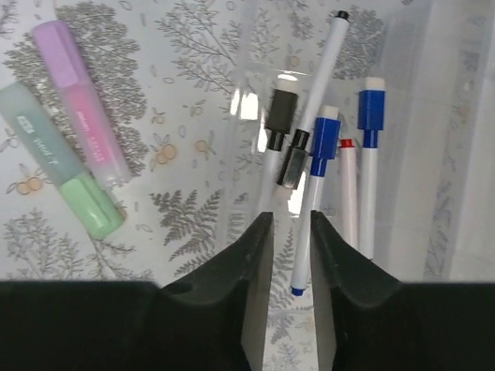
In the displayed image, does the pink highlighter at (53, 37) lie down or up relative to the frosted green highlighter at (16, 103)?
Up

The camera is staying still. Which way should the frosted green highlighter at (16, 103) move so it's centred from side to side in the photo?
Right

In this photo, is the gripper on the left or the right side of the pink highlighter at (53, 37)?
Right

